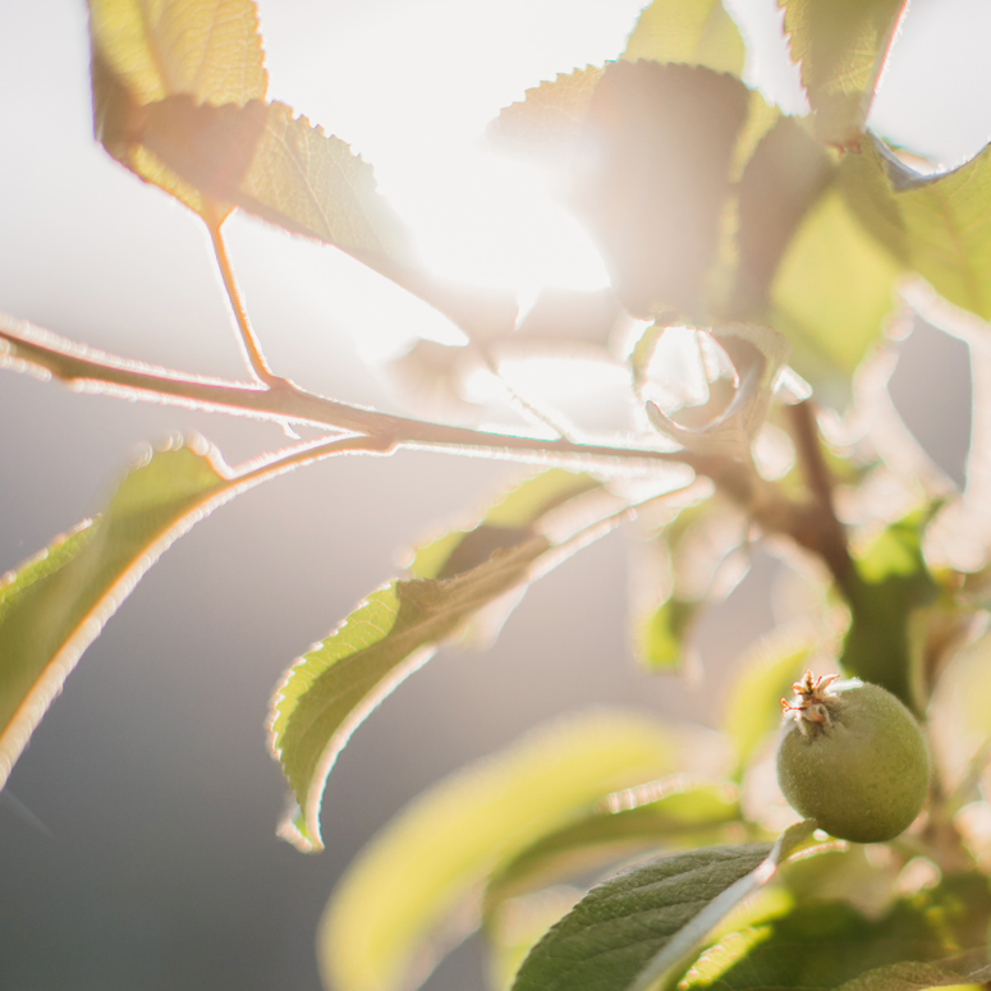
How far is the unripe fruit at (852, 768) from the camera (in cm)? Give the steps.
Opposite edges: (856, 678), (856, 842)
True span ~ 2.4 cm
Span in pixels = 842 - 678 = 164 px
Focal length ~ 2780 px
Distance = focal length * true span / span in pixels = 2780 * 2.4 / 164 = 40.7 cm
